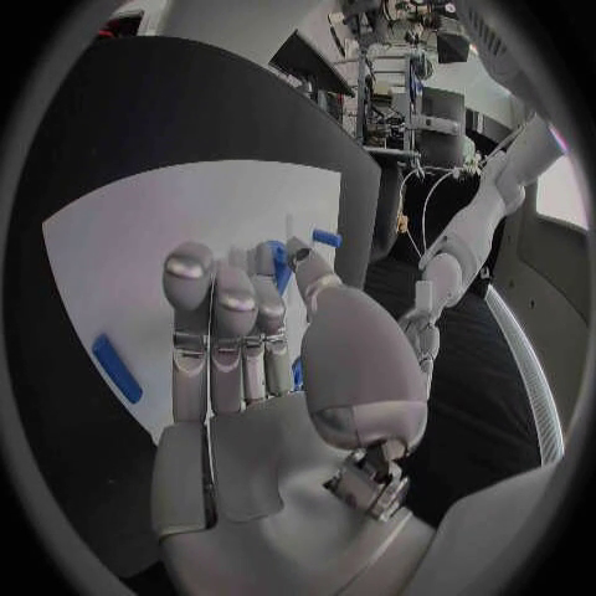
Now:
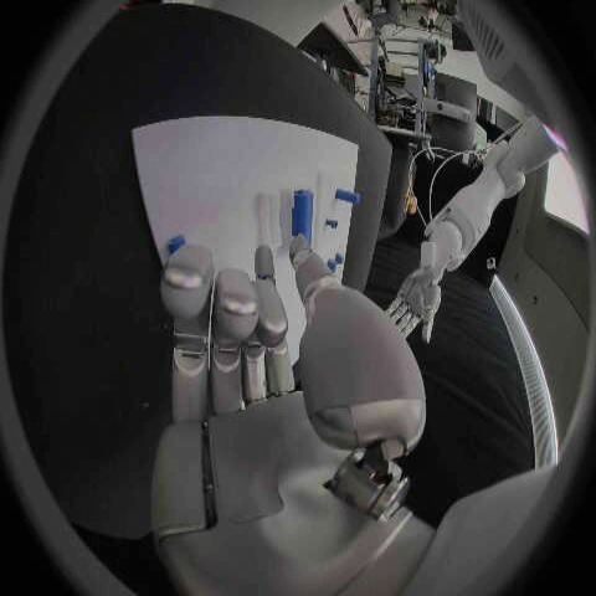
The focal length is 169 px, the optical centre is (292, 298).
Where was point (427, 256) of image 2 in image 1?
[423, 296]
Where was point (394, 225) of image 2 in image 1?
[385, 248]
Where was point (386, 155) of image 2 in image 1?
[375, 178]
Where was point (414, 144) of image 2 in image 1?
[402, 163]
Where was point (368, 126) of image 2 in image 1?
[355, 149]
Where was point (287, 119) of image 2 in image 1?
[240, 154]
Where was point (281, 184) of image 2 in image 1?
[235, 242]
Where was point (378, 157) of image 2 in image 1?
[366, 183]
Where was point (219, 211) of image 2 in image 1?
[151, 295]
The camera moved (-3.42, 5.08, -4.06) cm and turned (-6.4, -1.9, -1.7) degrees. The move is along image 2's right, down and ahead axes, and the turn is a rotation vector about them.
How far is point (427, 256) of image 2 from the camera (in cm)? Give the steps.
In image 1: (423, 296)
Lens distortion: too large to triangulate
Depth: about 30.6 cm
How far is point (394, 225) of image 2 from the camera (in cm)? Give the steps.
In image 1: (385, 248)
Lens distortion: too large to triangulate
Depth: about 128.2 cm
